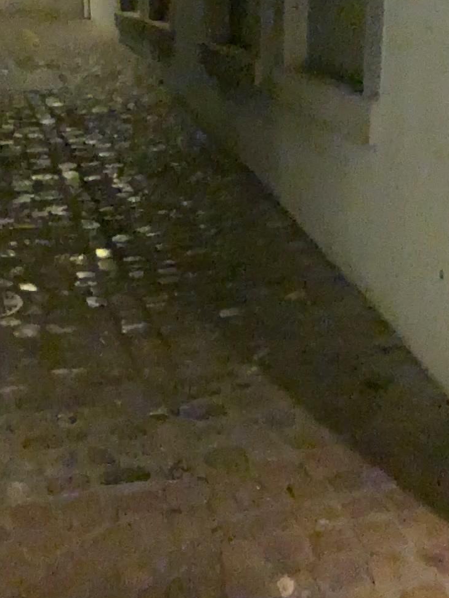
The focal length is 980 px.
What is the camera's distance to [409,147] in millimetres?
2759

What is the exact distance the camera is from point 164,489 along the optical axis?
2.27 meters

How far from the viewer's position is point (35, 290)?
10.8ft

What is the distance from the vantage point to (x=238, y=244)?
372 cm

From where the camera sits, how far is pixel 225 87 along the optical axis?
4.86m

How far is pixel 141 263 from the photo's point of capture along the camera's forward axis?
3551 millimetres

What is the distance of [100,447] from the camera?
7.92 ft

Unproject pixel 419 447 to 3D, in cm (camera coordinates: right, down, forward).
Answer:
(47, 36, 242)

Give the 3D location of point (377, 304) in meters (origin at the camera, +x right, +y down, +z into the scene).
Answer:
(0.48, 0.02, 3.12)

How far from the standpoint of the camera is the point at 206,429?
2511 mm

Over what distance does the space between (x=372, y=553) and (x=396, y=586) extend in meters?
0.11

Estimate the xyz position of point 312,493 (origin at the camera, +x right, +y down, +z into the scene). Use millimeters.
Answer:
(200, 441, 2248)

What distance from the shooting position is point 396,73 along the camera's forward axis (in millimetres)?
2816
